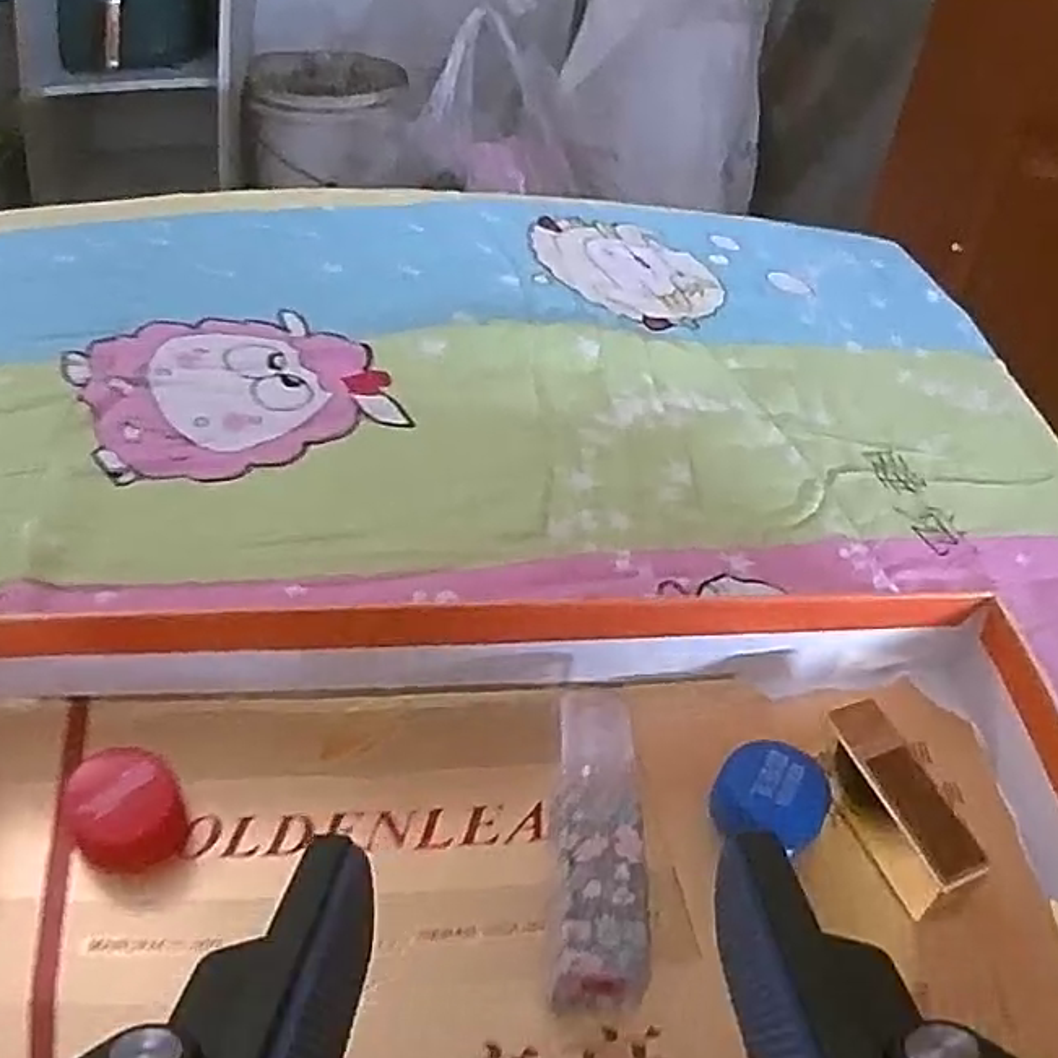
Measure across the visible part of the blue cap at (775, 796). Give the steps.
Physical span ≈ 3.0 cm
Endpoints: (716, 776), (827, 815)
Apparent span = √((827 − 716)² + (815 − 776)²) = 118 px
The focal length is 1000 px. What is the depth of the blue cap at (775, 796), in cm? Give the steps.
Distance from the camera = focal length × physical span / apparent span = 1000 × 3.0 / 118 = 25.4 cm
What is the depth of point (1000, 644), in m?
0.27
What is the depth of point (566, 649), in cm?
26.0
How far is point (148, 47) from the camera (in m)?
1.29
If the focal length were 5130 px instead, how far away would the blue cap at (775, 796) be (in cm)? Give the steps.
Distance from the camera = focal length × physical span / apparent span = 5130 × 3.0 / 118 = 130.4 cm
